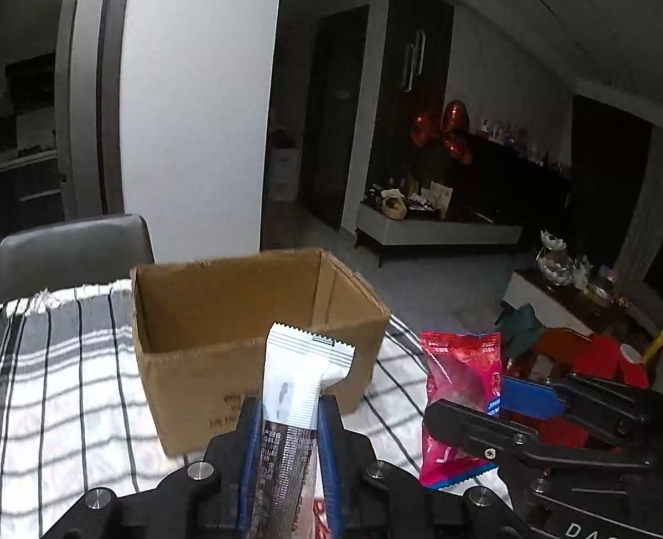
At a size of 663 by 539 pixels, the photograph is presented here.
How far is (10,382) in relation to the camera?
0.981 ft

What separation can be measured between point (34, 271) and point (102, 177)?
2.523ft

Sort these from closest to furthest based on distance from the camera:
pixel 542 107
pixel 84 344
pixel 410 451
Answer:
pixel 410 451 → pixel 84 344 → pixel 542 107

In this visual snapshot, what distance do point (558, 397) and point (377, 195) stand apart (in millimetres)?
2497

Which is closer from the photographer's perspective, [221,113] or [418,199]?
[221,113]

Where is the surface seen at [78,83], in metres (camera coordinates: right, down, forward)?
(-0.983, -0.831, 0.963)

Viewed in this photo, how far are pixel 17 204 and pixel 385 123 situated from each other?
10.869 ft

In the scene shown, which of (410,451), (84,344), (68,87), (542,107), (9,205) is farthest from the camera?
(542,107)

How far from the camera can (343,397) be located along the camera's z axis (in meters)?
0.361

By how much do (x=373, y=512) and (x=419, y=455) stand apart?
34.0 centimetres

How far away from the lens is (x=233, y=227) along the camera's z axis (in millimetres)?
1474

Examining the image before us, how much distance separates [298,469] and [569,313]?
78.25 inches

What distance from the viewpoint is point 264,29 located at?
1116 mm

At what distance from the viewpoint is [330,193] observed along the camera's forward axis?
3151mm

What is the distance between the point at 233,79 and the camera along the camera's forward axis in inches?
45.88

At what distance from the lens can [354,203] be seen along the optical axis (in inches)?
111.14

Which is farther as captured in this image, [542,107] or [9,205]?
[542,107]

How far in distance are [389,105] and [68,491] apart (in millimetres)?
2719

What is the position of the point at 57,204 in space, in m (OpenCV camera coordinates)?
(-2.466, -0.720, 2.361)

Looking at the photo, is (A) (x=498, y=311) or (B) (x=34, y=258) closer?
(B) (x=34, y=258)

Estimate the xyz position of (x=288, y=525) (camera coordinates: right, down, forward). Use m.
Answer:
(-0.013, 0.093, 0.098)

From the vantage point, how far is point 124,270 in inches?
23.73

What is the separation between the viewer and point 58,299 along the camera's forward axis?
485 mm
